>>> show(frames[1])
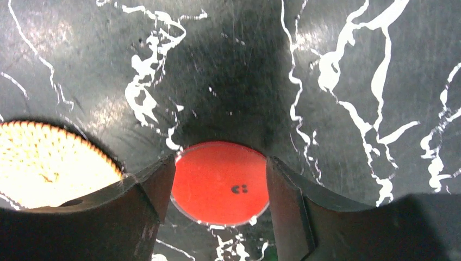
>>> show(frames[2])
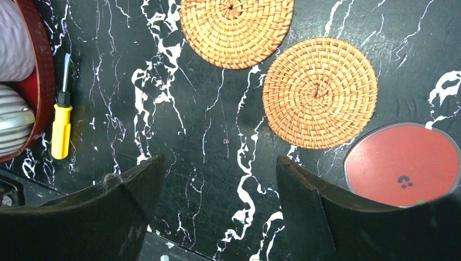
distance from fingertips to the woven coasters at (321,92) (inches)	4.6
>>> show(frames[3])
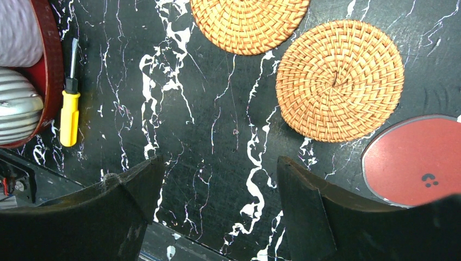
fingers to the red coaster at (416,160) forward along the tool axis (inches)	0.8
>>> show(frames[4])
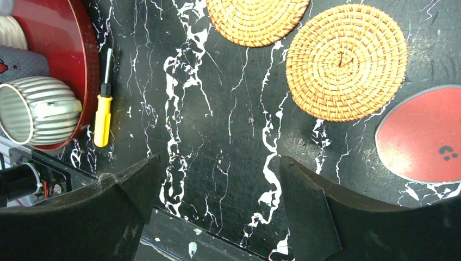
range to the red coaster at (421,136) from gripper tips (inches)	6.8
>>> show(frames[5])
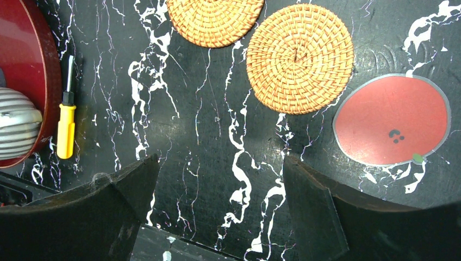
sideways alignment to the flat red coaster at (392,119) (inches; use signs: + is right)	+5.9
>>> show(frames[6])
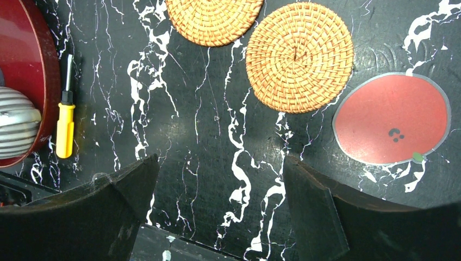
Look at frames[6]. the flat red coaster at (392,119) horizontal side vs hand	right
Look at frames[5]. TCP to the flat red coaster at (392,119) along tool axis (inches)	2.2
